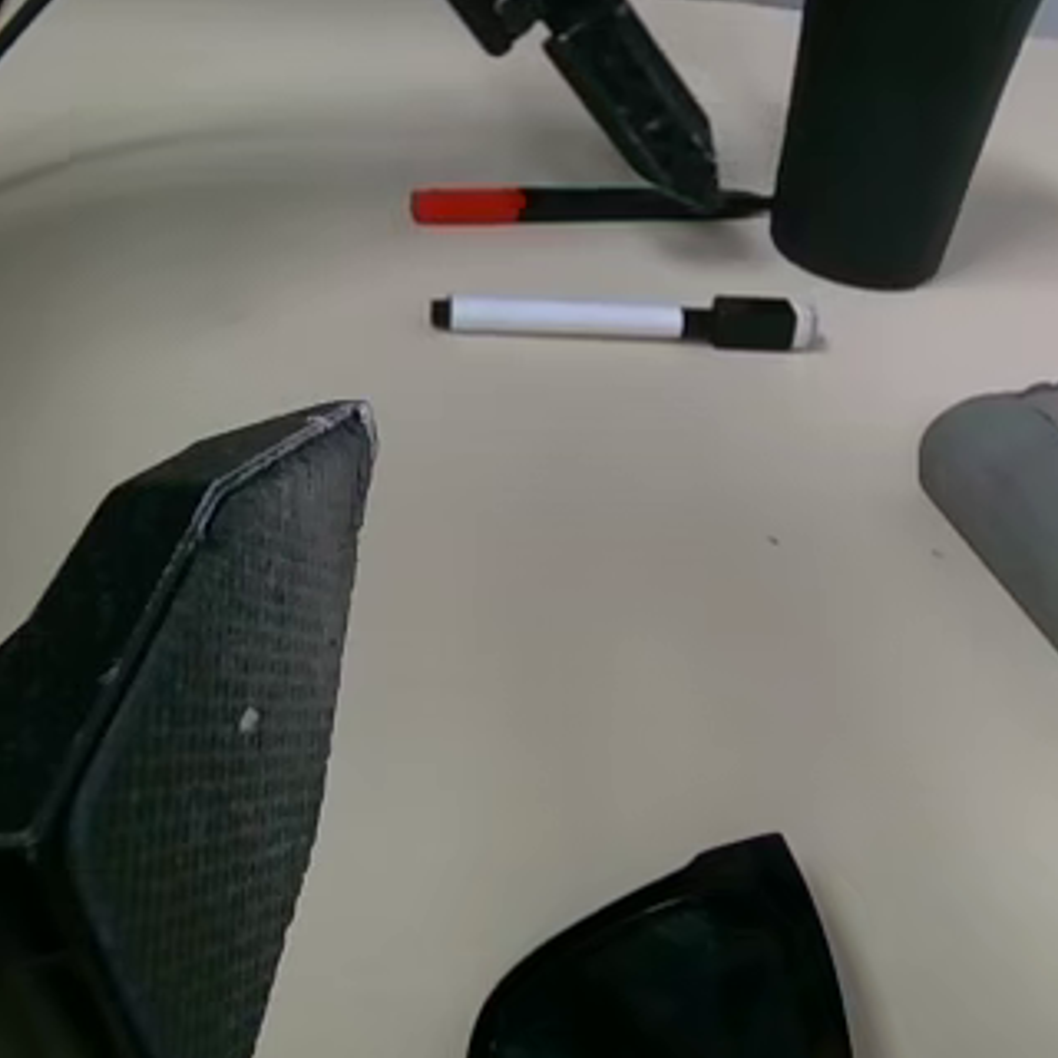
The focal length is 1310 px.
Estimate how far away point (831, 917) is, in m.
0.22
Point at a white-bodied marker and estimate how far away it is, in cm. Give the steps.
Location: (738, 319)
Edges: (434, 325), (818, 325)
Span in pixels = 818 − 434 = 384 px
Actual span ≈ 11.1 cm
Distance = focal length × actual span / span in pixels = 1310 × 11.1 / 384 = 37.9 cm
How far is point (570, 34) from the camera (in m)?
0.39
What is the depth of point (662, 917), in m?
0.19
